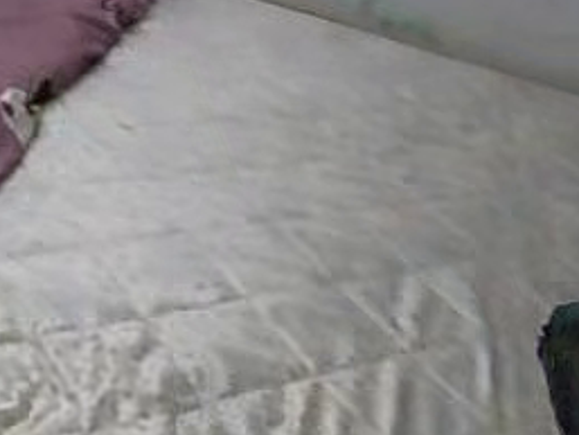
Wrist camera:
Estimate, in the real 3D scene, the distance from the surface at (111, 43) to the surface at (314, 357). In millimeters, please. It comes to 553 millimeters.
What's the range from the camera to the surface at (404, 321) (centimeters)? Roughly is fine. 80 centimeters.
